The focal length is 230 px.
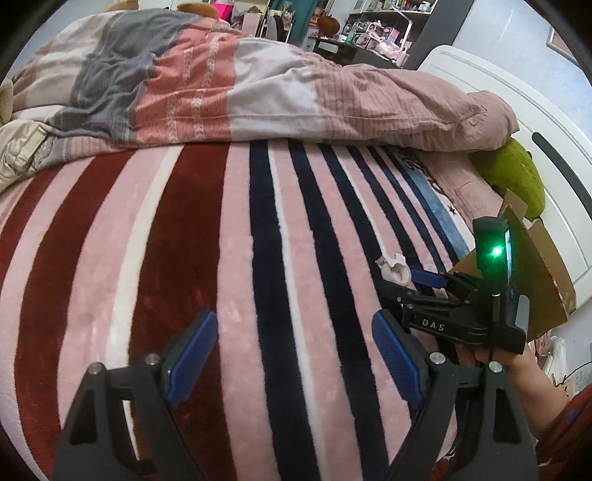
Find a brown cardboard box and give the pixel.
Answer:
(533, 266)

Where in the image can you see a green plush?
[514,173]

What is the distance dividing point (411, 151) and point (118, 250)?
2.311 ft

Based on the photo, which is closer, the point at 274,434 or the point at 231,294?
the point at 274,434

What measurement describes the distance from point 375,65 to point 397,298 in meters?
1.406

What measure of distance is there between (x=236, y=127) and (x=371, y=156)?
307 mm

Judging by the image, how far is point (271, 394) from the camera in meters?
0.146

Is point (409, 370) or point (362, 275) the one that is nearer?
point (409, 370)

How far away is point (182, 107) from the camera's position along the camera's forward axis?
0.260 m

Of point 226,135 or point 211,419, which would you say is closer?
point 211,419

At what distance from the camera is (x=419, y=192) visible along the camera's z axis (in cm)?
43.3

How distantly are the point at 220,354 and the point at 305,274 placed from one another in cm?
11.1

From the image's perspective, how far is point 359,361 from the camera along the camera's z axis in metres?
0.185

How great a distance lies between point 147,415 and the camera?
42 mm

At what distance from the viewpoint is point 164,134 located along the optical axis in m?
0.269

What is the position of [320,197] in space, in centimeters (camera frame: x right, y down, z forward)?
(3.5, -7.4, 30.8)

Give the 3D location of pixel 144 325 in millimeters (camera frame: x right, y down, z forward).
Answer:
(-119, 59, 144)

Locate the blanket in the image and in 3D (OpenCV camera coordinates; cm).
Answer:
(184,241), at (-10.6, -0.9, 20.1)

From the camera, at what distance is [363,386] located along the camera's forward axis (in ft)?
0.559

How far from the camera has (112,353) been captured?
119 millimetres
